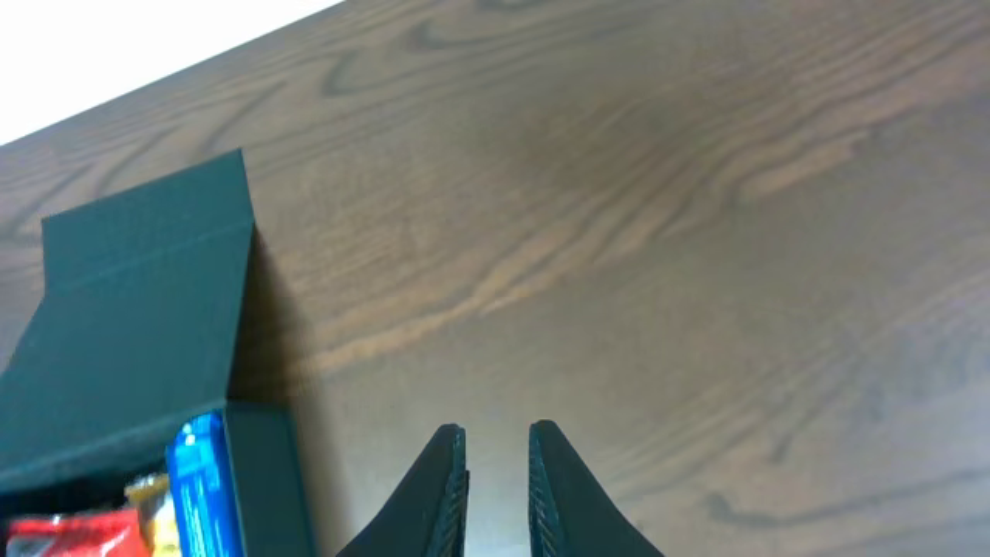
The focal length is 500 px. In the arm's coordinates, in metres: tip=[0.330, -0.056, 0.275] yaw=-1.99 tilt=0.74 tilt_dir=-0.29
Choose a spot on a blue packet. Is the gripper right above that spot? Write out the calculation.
Blue packet: pixel (197, 457)
Spot straight below the gripper: (538, 440)
Gap right in the image: about -0.210 m
Gap up in the image: about -0.011 m
Image right, in the arm's axes = (cos(yaw), sin(yaw)) = (cos(-1.99), sin(-1.99)) = (-0.407, -0.913)
Image up, in the arm's axes = (-sin(yaw), cos(yaw)) = (0.913, -0.407)
Move = gap right * image right + gap up * image up = -0.210 * (-0.407, -0.913) + (-0.011) * (0.913, -0.407) = (0.075, 0.196) m
Goal = tip + move = (0.330, -0.056) + (0.075, 0.196) = (0.405, 0.140) m
Length of the move = sqrt(0.075^2 + 0.196^2) = 0.210 m
Lined up (within 0.02 m)? 0.210 >= 0.02, so no
